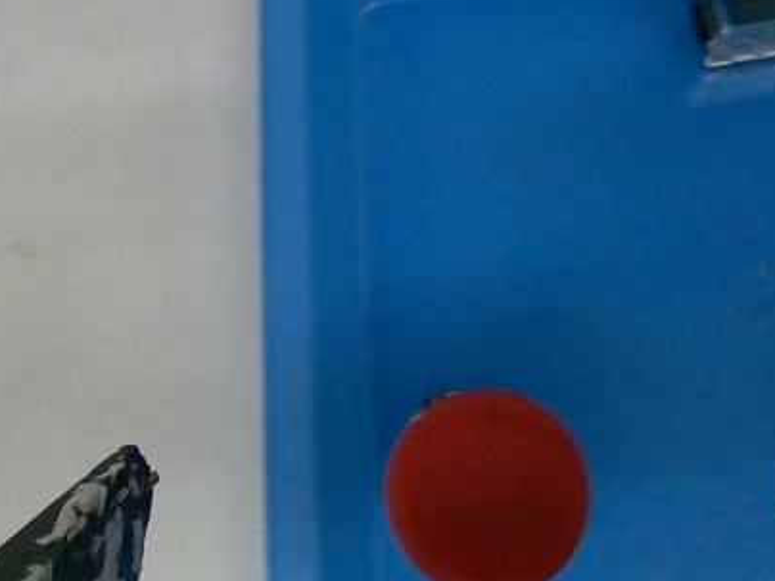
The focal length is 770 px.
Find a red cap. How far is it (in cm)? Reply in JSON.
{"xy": [486, 491], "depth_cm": 14.3}
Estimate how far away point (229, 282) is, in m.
0.23
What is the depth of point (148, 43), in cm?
25.6
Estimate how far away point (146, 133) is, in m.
0.25
